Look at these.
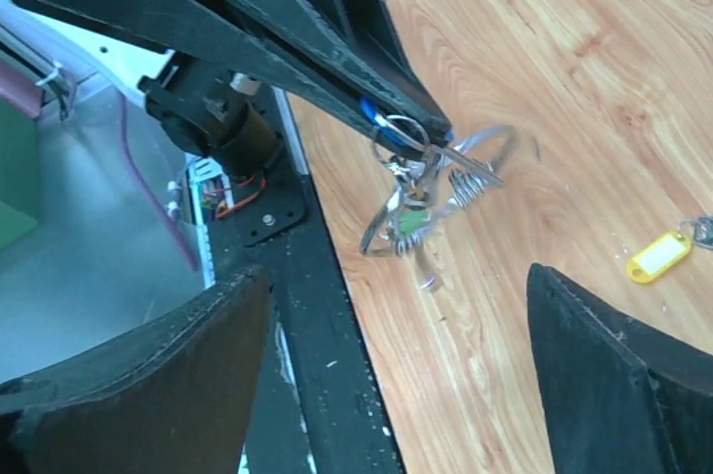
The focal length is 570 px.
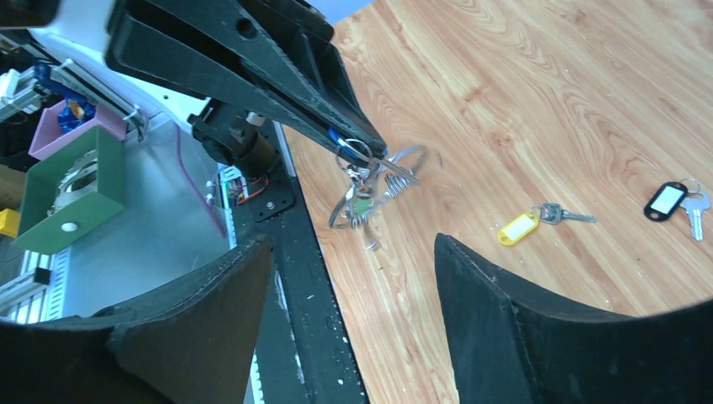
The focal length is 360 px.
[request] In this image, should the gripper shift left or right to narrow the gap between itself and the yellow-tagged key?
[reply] right
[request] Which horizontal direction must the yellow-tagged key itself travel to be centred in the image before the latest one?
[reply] left
